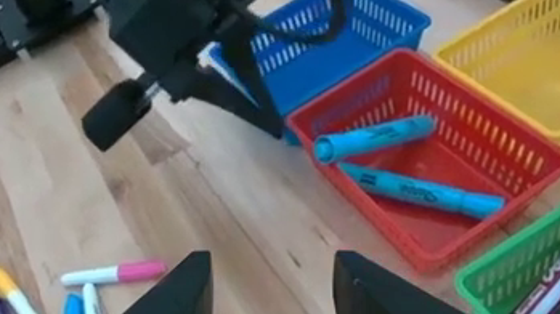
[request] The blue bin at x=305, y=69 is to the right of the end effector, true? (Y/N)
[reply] Y
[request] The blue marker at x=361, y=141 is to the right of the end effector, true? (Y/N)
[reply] Y
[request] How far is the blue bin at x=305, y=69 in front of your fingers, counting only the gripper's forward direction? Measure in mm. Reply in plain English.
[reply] Along where the gripper points, the separation between its tips and the blue bin at x=305, y=69 is 396 mm.
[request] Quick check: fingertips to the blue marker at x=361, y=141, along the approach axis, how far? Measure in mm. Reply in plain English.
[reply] Along the tool axis, the blue marker at x=361, y=141 sits beyond the tool tip by 259 mm.
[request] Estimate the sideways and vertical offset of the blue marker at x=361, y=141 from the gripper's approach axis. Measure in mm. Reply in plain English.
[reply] To center the blue marker at x=361, y=141 on the tool axis, the gripper moves 87 mm right and 50 mm down.
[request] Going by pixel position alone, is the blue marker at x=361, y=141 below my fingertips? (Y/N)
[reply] N.
